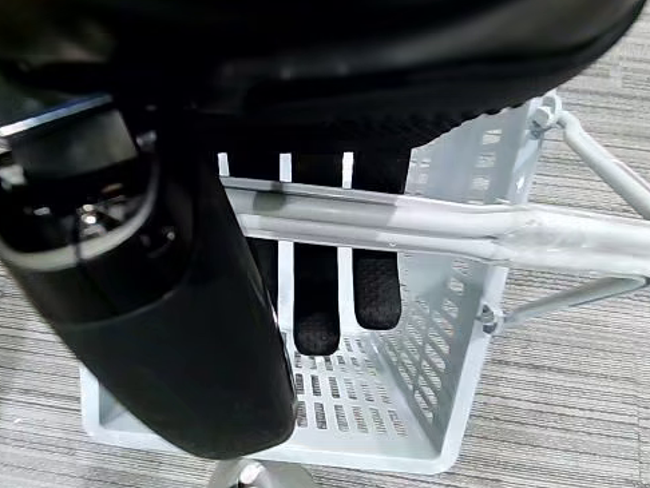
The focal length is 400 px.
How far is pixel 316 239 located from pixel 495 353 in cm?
60.9

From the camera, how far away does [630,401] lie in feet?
1.984

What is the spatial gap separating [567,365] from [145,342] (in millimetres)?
703

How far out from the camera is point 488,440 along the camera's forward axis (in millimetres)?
580

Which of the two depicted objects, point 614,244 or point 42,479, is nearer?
point 614,244

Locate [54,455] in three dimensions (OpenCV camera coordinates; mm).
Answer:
(-403, 314, 541)

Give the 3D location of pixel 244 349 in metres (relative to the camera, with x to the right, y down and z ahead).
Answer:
(-0.015, 0.020, 0.072)

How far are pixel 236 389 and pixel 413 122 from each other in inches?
2.28

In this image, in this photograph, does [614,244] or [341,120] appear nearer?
[341,120]

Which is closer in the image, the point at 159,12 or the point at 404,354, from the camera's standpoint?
the point at 159,12

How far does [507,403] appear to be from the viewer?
59.9cm

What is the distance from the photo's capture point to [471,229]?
0.102 m

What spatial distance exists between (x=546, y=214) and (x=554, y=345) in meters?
0.624

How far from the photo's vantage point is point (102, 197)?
0.052 metres

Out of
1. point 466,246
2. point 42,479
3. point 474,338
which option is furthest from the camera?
point 42,479

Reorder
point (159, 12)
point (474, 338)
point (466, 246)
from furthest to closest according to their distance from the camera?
point (474, 338) > point (466, 246) > point (159, 12)

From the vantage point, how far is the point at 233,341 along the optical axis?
69mm

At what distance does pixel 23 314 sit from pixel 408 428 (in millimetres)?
643

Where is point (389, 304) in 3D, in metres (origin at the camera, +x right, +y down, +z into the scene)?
(0.021, 0.020, 0.133)

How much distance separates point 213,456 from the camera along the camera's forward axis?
0.090 metres

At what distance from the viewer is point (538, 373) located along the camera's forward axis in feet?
2.019

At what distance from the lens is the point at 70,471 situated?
534 mm
